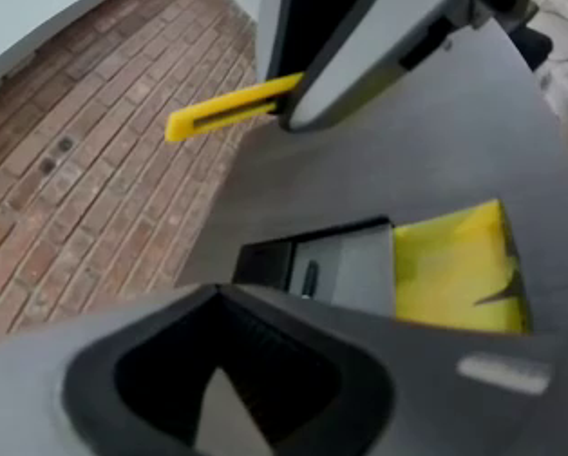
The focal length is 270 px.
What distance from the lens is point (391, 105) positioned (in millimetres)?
538

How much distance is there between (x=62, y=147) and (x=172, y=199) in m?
0.327

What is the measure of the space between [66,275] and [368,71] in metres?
0.682

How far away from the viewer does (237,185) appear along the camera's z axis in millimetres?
771

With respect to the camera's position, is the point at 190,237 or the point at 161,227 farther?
the point at 190,237

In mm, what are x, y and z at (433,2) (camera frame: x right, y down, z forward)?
(54, -67, 69)

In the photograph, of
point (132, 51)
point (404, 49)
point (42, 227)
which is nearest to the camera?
point (404, 49)

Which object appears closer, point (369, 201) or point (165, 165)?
point (369, 201)

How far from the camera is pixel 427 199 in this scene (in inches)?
15.93

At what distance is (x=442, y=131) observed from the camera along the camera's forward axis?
43.4 centimetres

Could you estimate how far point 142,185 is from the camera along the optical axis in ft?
2.110

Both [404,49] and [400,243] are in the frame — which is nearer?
[404,49]

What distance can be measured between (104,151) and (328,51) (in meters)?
0.668

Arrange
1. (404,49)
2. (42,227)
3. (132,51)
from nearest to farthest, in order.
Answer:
1. (404,49)
2. (42,227)
3. (132,51)

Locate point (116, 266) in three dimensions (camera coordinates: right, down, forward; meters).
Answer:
(-0.394, 0.114, 0.594)

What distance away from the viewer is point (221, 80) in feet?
2.827

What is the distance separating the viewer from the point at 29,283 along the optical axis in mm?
442

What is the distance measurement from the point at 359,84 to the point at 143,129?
28.10 inches

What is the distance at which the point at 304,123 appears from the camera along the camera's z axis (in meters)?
0.123

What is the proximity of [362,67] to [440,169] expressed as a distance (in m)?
0.383

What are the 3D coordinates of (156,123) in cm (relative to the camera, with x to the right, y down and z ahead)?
(-35.5, -28.8, 67.3)

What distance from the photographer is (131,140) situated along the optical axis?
2.026 ft

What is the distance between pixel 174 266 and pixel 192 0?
3.232ft
